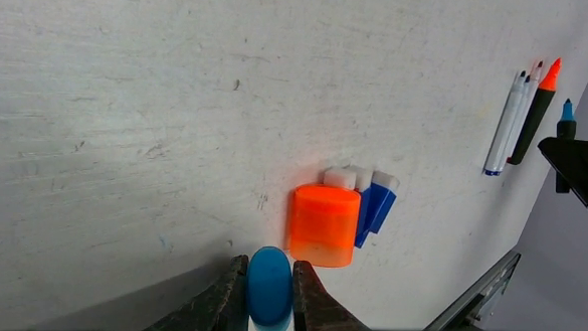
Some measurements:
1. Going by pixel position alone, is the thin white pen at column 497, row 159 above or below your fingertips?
Above
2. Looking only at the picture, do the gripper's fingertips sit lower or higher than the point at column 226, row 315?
Higher
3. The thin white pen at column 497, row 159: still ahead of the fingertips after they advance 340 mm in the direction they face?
No
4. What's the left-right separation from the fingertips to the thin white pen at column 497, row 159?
187 mm to the right
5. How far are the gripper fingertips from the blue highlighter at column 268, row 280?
31 mm
